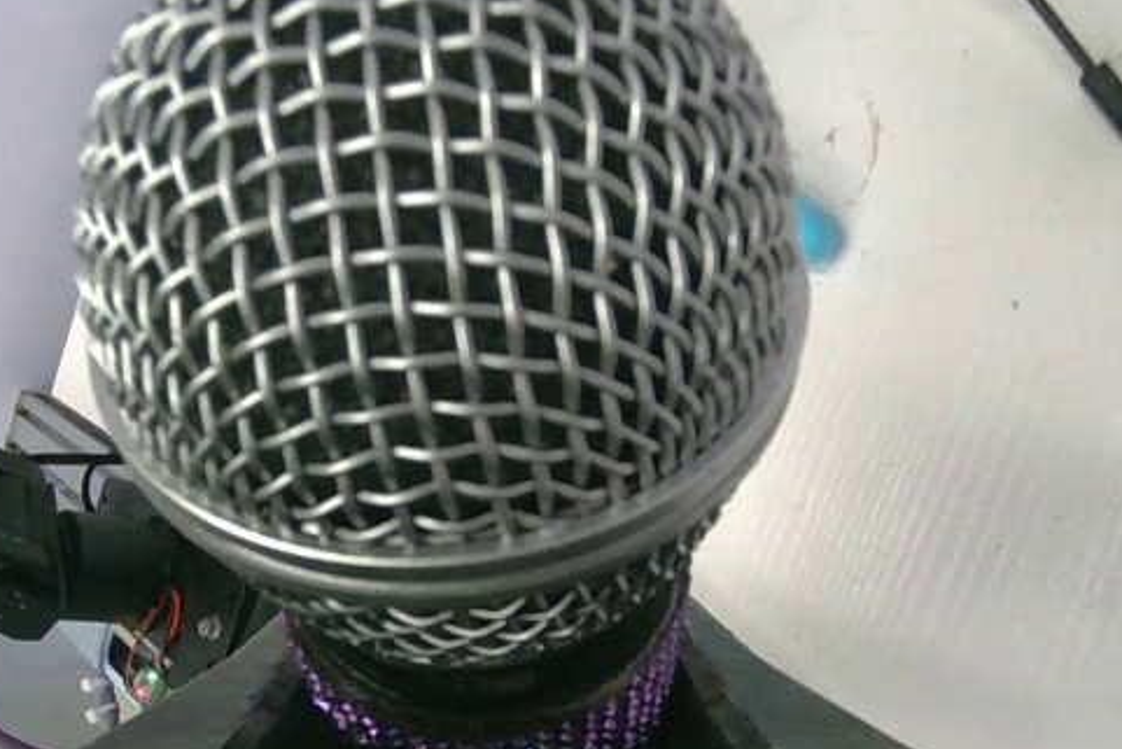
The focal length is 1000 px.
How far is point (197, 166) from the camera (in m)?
0.067
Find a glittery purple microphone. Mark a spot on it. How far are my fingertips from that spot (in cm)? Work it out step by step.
Where the fingertips would meet: pixel (489, 583), depth ≈ 14.9 cm
Glittery purple microphone: pixel (446, 278), depth ≈ 6.5 cm
Forward = object depth − fingertip depth = 6.5 − 14.9 = -8.4 cm
Right of the fingertips ≈ -0.2 cm
Down from the fingertips ≈ -3.0 cm
Total distance = √(forward² + right² + down²) = √((-8.4)² + (-0.2)² + (-3.0)²) = 8.9 cm
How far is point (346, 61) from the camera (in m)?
0.064
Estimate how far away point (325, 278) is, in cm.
6.6
